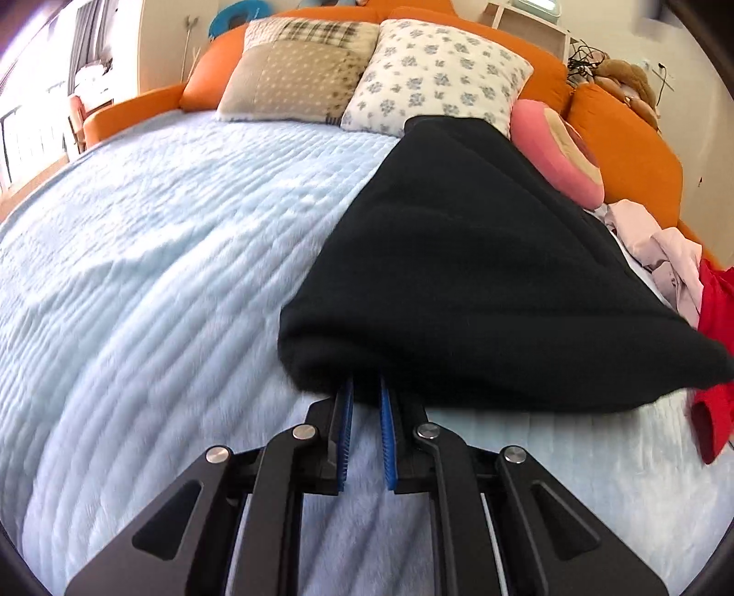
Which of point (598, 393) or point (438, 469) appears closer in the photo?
point (438, 469)

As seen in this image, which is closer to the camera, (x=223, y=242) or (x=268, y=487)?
(x=268, y=487)

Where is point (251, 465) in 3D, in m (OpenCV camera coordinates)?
(-0.034, 0.048, 0.067)

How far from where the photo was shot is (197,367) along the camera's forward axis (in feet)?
0.399

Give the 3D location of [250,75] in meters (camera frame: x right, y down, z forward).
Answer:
(-0.295, -0.575, 0.487)

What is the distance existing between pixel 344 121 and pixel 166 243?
53.7 cm

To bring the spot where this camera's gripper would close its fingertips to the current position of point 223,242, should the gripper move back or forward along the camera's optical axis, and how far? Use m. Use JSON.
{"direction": "forward", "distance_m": 0.076}

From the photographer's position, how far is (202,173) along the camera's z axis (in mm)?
319

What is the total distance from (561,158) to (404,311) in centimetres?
63.6

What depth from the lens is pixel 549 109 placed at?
441 mm

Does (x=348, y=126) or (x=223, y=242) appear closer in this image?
(x=223, y=242)

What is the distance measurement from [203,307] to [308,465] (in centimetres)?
12.7

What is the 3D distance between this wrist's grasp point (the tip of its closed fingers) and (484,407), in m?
0.056

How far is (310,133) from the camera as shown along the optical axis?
19.29 inches

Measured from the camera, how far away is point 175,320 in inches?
5.54

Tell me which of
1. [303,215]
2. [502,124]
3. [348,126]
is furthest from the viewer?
[348,126]

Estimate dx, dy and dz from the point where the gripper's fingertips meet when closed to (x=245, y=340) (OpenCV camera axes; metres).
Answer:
(-0.066, -0.016, 0.010)

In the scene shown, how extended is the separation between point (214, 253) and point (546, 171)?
67.0cm

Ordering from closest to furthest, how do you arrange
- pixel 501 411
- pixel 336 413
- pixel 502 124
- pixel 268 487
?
1. pixel 268 487
2. pixel 336 413
3. pixel 501 411
4. pixel 502 124

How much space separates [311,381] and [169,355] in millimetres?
83

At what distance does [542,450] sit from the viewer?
10.2 centimetres

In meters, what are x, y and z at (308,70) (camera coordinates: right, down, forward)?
(-0.142, -0.553, 0.486)

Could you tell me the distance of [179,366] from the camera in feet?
0.392

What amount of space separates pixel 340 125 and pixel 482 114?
13.25 inches

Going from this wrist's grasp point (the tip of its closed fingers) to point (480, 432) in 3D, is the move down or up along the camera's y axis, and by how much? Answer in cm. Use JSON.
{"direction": "down", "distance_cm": 2.2}

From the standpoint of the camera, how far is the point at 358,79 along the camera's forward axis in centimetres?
52.8

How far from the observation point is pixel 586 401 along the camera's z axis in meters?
0.107
